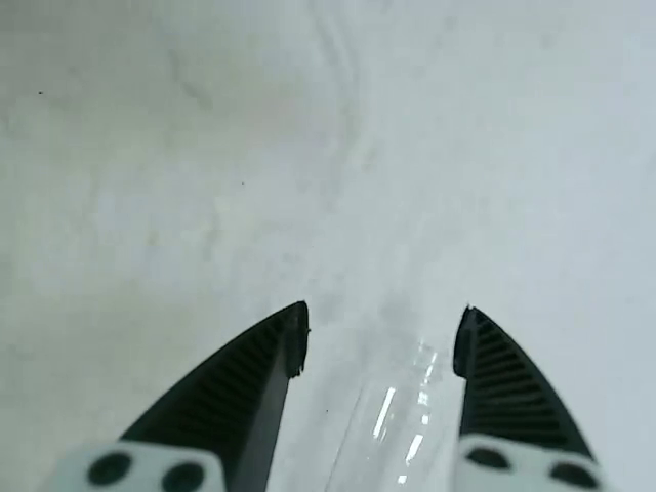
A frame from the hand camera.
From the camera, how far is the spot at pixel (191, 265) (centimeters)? 20.3 cm
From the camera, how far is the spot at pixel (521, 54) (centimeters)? 21.0 cm
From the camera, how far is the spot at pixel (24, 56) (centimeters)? 18.2 cm
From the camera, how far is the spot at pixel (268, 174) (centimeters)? 20.1 cm
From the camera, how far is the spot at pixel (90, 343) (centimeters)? 20.3 cm
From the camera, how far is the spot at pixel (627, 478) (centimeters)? 26.4 cm
